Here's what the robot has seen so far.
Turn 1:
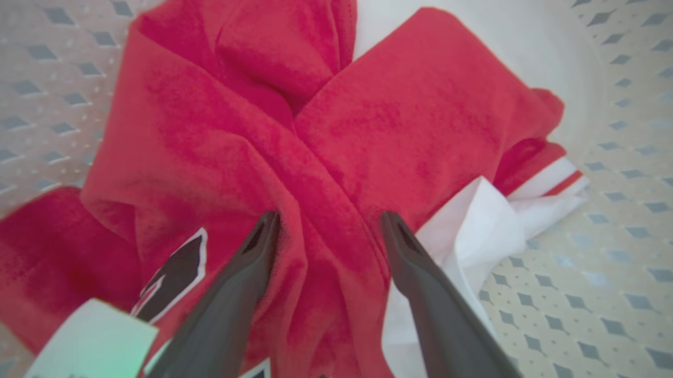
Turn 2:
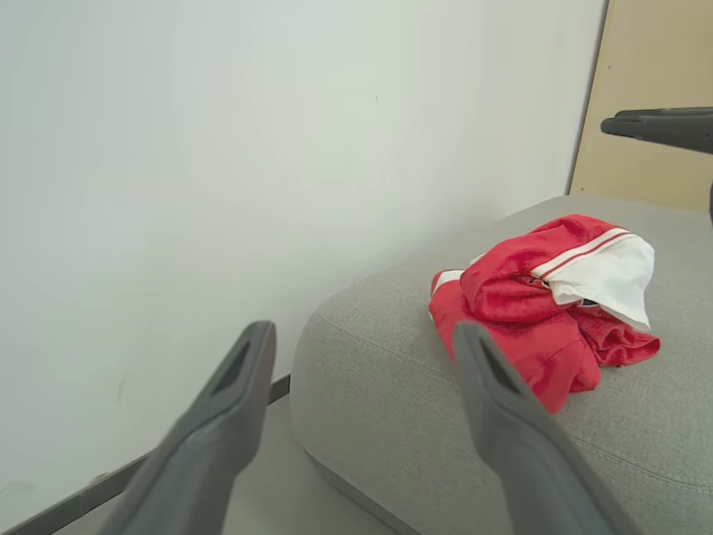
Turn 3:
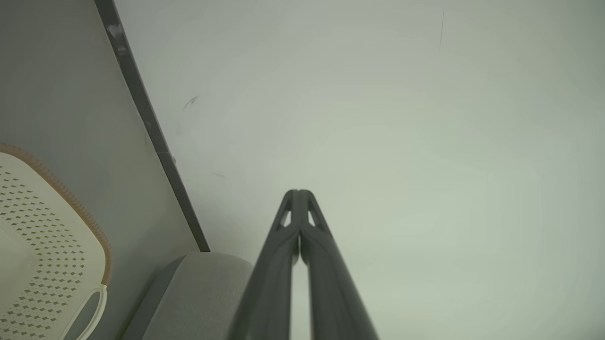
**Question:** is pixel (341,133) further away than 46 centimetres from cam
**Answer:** yes

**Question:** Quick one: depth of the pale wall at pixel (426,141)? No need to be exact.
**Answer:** about 76 centimetres

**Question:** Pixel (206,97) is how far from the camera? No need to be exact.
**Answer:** about 71 centimetres

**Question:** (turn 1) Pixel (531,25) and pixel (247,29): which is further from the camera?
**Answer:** pixel (531,25)

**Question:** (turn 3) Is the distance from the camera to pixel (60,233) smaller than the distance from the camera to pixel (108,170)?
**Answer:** yes

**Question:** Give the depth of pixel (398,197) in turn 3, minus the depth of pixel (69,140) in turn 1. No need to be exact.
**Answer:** 76 centimetres

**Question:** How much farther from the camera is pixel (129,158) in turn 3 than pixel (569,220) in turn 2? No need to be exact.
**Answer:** 19 centimetres

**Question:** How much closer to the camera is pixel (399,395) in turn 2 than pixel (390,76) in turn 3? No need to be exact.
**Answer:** 13 centimetres

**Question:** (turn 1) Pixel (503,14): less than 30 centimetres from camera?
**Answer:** yes

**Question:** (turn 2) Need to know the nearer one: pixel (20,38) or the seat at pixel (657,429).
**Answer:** the seat at pixel (657,429)

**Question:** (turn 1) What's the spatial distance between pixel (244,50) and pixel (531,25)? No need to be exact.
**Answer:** about 15 centimetres

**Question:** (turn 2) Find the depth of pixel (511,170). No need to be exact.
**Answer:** about 153 centimetres

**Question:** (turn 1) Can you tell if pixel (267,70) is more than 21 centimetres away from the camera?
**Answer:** no

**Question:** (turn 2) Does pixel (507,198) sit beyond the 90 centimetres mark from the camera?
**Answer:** yes

